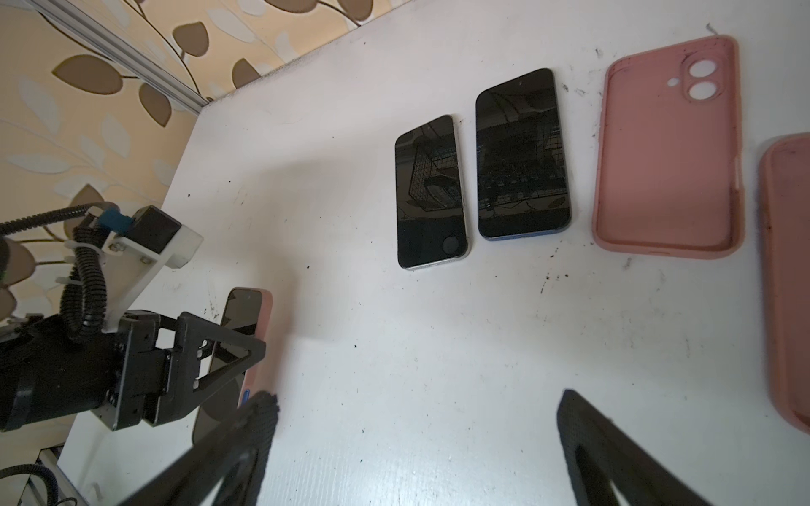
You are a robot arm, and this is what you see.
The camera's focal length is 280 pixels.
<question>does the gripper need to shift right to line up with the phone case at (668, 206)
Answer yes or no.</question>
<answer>yes</answer>
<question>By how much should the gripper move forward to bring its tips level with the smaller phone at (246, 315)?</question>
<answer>0.169 meters</answer>
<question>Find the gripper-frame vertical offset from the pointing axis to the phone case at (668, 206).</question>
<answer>up 0.026 meters</answer>
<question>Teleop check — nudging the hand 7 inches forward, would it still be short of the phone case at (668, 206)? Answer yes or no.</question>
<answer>no</answer>
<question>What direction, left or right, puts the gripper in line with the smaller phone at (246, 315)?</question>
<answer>left</answer>
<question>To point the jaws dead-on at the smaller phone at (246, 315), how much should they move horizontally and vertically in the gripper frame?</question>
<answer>left 0.170 meters and down 0.101 meters</answer>
